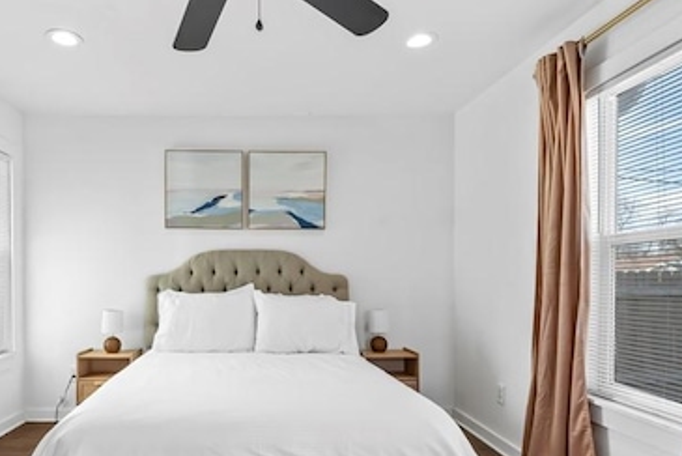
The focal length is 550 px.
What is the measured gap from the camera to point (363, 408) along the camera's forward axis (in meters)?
2.11

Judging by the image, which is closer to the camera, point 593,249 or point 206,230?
point 593,249

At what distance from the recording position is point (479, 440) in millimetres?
3912

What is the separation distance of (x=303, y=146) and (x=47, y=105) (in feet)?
6.50

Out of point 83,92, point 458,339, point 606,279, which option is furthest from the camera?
point 458,339

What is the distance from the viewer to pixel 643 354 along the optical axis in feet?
8.71

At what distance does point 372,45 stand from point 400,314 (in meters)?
2.13

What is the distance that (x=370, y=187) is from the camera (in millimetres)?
4487

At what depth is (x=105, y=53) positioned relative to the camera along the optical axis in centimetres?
305

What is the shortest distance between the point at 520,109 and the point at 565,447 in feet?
6.40

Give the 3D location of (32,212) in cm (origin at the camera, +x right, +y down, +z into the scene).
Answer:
(-244, -13, 400)

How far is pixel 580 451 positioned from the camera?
270 centimetres

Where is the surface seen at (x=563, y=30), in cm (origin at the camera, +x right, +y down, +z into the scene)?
(112, -101, 320)

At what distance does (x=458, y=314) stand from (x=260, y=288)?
1.55 meters

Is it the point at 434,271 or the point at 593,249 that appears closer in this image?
the point at 593,249

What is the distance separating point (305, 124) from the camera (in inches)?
175

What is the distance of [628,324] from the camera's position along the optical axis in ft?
9.03

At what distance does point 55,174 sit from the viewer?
4057 mm

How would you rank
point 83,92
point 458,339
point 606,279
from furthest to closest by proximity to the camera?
point 458,339 → point 83,92 → point 606,279

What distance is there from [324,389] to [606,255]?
5.03ft

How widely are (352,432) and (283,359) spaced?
4.18ft

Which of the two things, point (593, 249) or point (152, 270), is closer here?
point (593, 249)

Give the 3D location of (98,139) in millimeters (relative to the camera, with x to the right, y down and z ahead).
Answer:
(-1929, -706, 4144)
